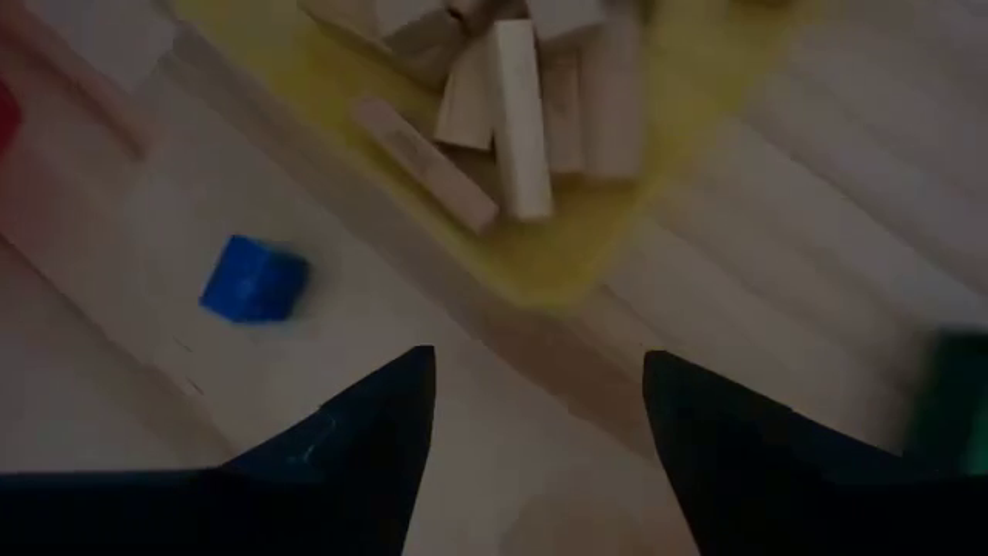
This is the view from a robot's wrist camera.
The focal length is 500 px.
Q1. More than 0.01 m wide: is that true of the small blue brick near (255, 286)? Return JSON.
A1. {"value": true}

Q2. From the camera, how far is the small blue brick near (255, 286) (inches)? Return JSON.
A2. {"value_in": 7.7}

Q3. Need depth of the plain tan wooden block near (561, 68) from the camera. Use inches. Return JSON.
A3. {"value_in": 7.5}

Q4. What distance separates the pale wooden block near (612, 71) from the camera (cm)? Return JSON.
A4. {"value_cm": 19.8}

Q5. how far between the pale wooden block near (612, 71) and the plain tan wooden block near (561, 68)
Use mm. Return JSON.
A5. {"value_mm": 22}

